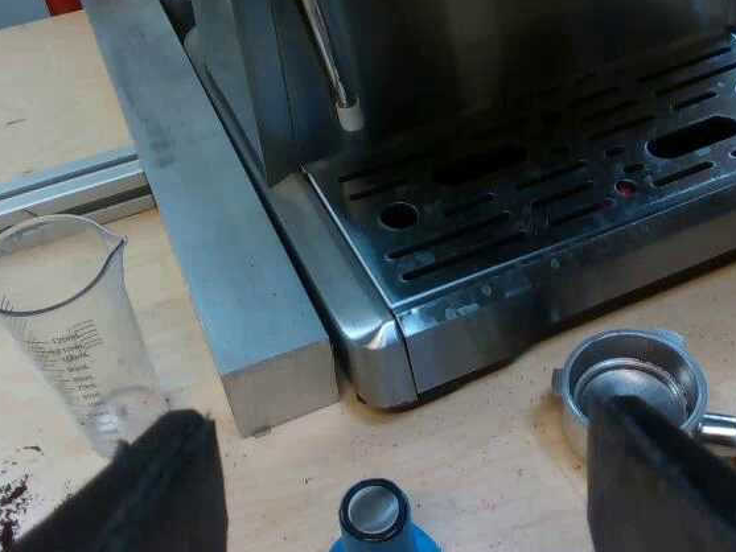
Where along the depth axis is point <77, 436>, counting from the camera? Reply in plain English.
Along the camera's viewing axis, point <77, 436> is 387 mm out.
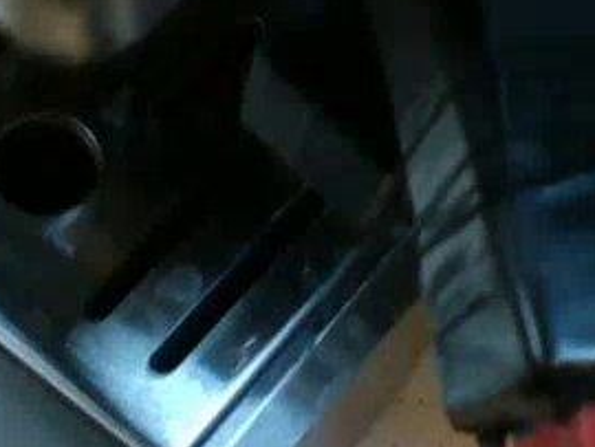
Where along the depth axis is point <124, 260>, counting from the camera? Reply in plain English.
Along the camera's viewing axis, point <124, 260> is 243 mm out.
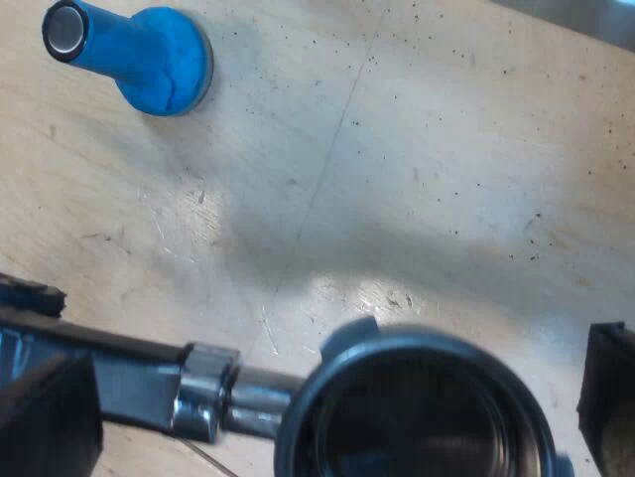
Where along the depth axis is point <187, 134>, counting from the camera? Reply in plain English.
Along the camera's viewing axis, point <187, 134> is 297 mm out.
